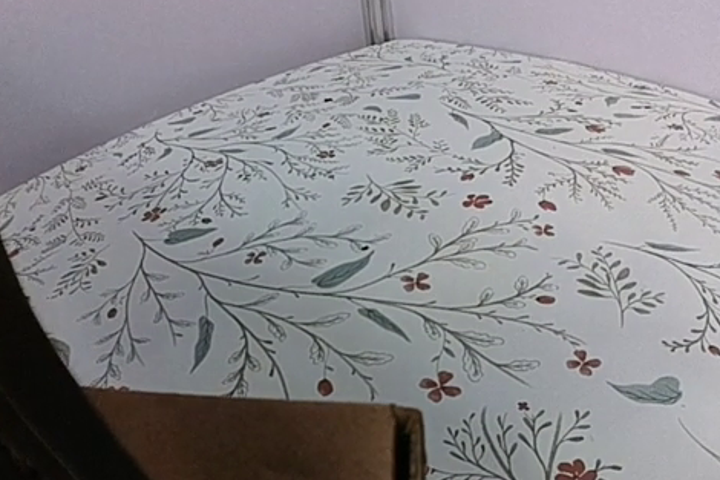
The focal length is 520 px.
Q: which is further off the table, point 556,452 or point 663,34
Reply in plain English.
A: It's point 663,34.
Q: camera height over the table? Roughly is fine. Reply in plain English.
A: It's 6in up.
